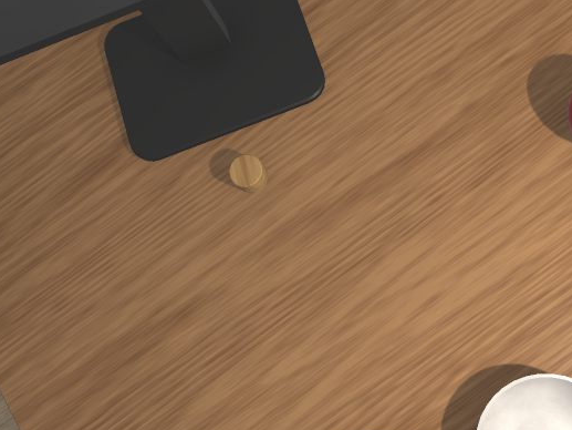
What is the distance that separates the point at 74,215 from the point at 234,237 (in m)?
0.179

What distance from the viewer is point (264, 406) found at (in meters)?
0.602

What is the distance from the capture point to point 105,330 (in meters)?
0.656

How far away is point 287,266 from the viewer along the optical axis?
62.7 cm

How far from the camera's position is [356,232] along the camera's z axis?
61.8 cm

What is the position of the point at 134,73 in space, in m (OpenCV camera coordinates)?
(-0.163, -0.153, 0.705)

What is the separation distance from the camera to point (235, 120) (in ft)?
2.182

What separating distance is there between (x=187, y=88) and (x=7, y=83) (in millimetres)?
222

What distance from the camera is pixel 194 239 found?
656mm

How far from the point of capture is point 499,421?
53.9 cm

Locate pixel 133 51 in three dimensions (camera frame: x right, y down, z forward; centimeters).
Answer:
(-16.6, -17.9, 71.2)

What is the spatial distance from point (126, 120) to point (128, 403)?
0.963 ft

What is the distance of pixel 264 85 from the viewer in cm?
66.6
